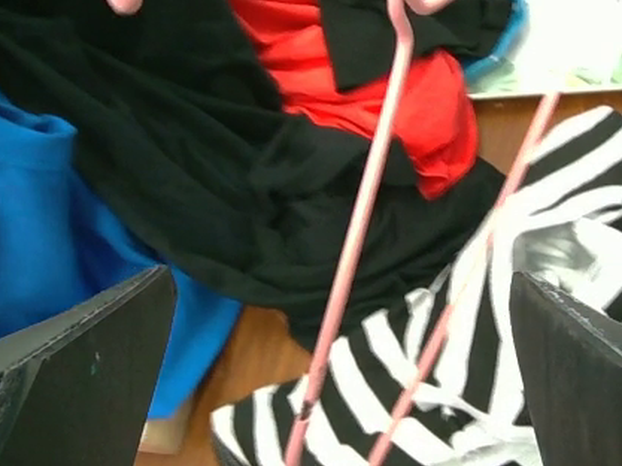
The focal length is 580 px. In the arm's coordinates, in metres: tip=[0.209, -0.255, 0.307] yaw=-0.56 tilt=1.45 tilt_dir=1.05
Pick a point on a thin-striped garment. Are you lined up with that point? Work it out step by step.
Thin-striped garment: at (595, 206)
Spot straight below the gripper: (475, 456)
Gap right in the image ≈ 0.099 m
Gap up in the image ≈ 0.147 m
Image right, in the arm's axes = (cos(yaw), sin(yaw)) = (cos(-0.56), sin(-0.56)) = (0.847, -0.531)
Image up, in the arm's axes = (-sin(yaw), cos(yaw)) = (0.531, 0.847)
Move = gap right · image right + gap up · image up = 0.099 · (0.847, -0.531) + 0.147 · (0.531, 0.847) = (0.162, 0.072) m
Goal = tip + move = (0.209, -0.255) + (0.162, 0.072) = (0.371, -0.183) m
Distance to move = √(0.162² + 0.072²) = 0.177 m
Lined up (within 0.02 m)? 0.177 ≥ 0.02, so no
